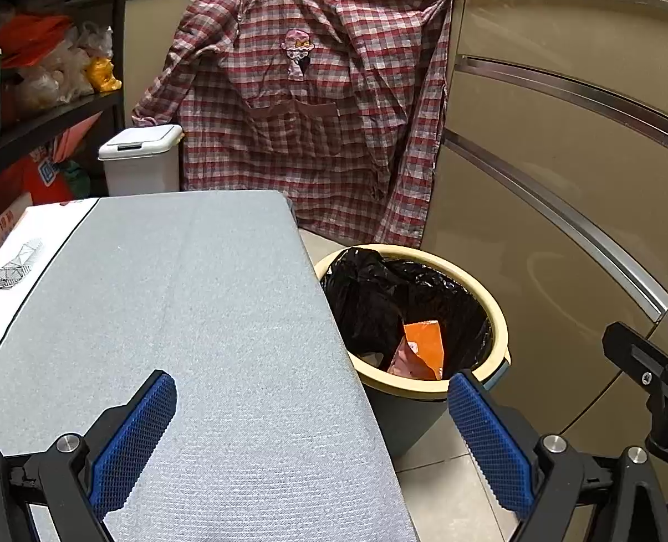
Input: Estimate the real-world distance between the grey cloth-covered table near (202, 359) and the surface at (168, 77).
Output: 33.4 inches
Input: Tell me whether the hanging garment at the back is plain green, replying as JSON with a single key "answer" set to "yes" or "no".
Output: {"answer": "no"}
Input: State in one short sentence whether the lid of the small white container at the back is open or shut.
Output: The lid of the small white container is shut.
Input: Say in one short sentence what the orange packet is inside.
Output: The orange packet is inside a bin lined with a black bag.
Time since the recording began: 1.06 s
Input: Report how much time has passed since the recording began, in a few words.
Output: 1.06 seconds
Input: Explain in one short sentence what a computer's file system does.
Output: A file system organises how data is stored and found on a storage device.
